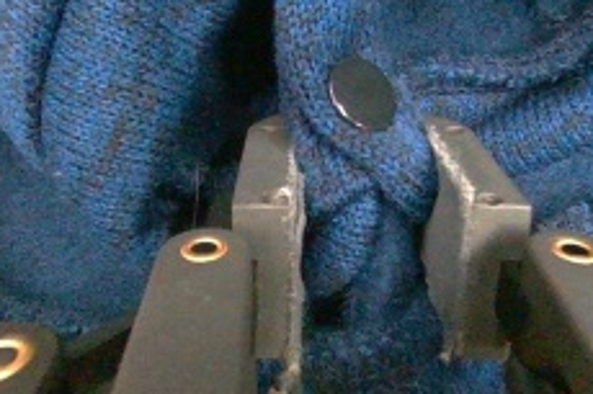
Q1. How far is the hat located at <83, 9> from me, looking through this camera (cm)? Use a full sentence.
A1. Measured from the camera, the hat located at <83, 9> is 8.6 cm away.

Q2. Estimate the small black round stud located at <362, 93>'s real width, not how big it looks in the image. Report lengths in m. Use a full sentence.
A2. To fit around the small black round stud located at <362, 93>, the fingers should spread 0.013 m.

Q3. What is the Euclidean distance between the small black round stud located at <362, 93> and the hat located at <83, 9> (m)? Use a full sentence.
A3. The estimated distance from the hat located at <83, 9> to the small black round stud located at <362, 93> is 0.045 m.

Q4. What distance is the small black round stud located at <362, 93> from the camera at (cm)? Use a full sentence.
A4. The camera sees the small black round stud located at <362, 93> at a depth of 9.0 cm.

